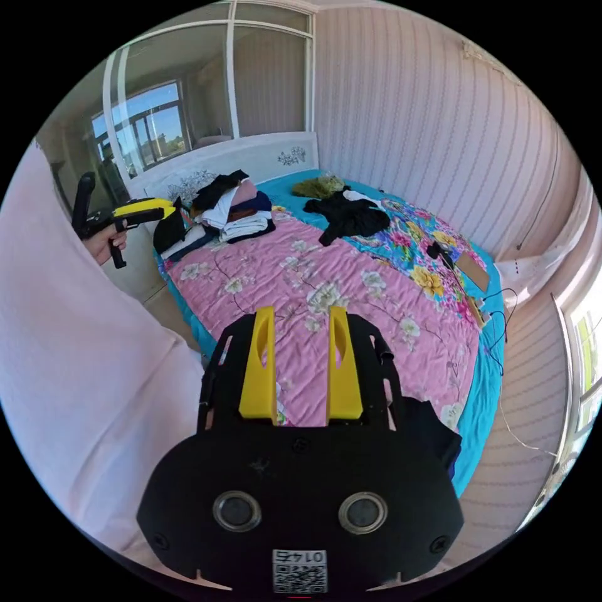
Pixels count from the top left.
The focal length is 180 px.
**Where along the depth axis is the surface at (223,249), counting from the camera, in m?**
0.946 metres

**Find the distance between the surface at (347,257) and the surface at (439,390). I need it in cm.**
78.0 centimetres

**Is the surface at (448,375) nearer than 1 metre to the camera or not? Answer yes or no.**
Yes

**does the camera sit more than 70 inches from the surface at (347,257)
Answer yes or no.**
No

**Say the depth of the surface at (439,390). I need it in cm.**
53.2 centimetres

